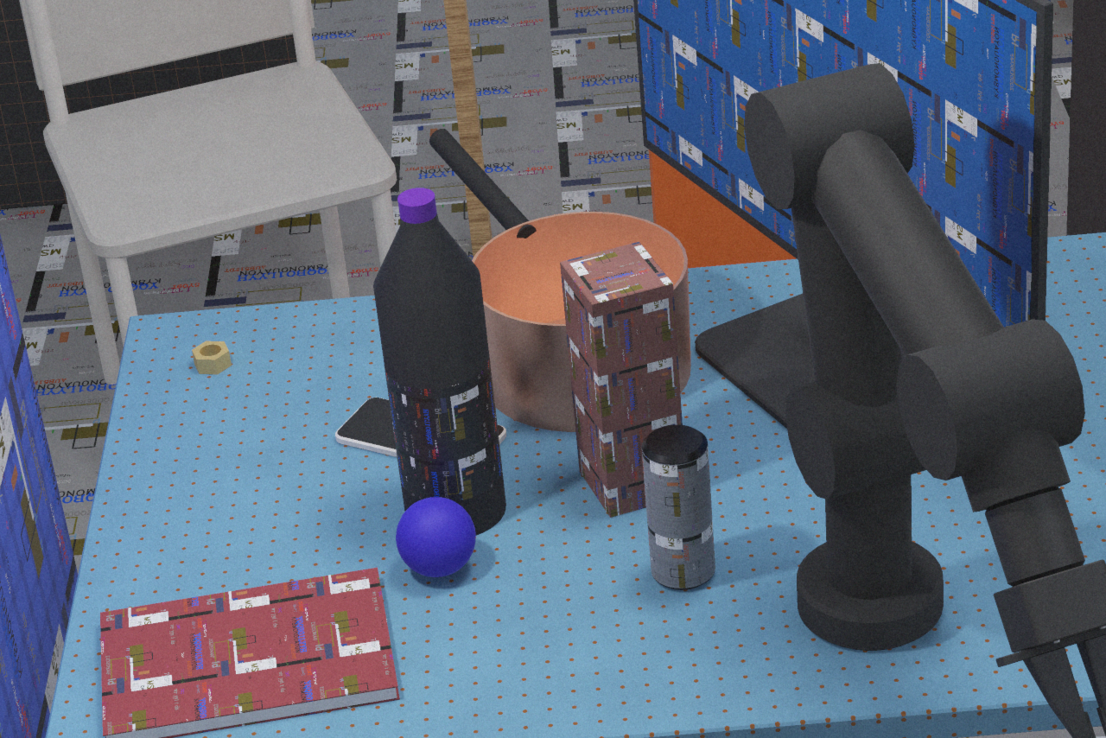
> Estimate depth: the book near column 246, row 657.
6.9 ft
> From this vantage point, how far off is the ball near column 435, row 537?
7.0 ft
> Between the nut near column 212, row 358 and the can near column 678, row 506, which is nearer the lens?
The can
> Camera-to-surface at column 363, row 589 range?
7.1 ft
